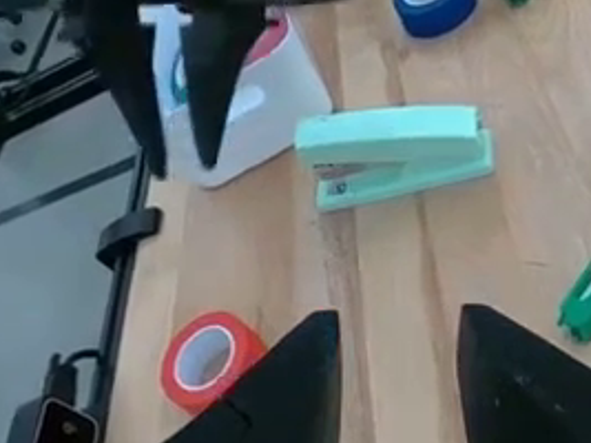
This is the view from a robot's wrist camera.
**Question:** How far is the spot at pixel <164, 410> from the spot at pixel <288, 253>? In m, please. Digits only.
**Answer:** 0.126

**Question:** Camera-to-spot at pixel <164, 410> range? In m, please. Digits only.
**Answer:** 0.450

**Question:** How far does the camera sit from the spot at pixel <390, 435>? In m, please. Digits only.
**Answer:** 0.361

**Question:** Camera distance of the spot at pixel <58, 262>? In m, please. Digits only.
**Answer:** 2.228

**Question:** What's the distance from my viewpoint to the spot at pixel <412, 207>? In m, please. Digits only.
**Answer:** 0.449

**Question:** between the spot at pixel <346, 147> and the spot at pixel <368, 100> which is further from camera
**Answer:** spot at pixel <368, 100>

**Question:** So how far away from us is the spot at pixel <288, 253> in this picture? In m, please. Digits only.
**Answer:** 0.480

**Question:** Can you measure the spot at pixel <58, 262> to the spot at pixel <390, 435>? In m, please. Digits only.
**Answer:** 2.020

